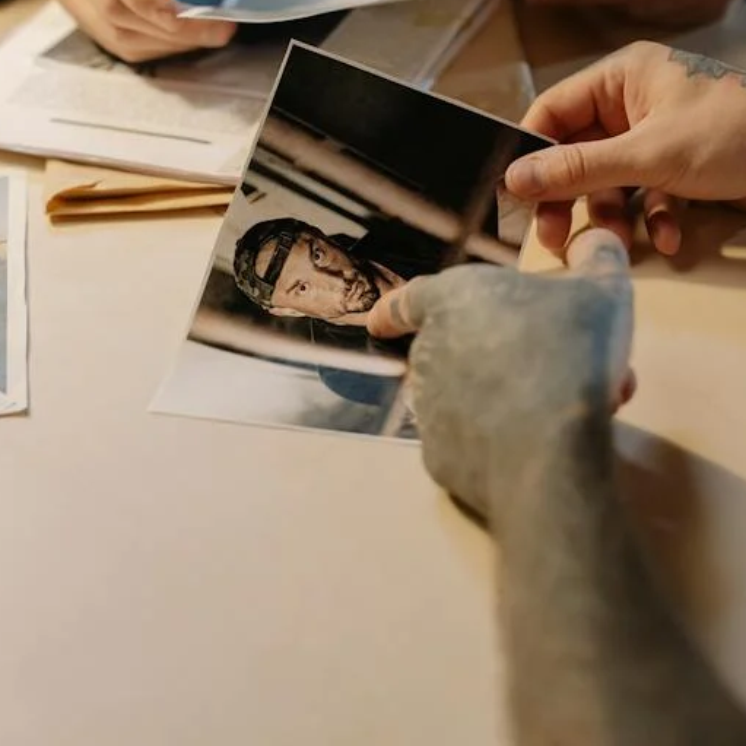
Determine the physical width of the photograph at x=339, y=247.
About 11.7 cm, judging by the image.
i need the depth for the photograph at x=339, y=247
87.3 cm, roughly.
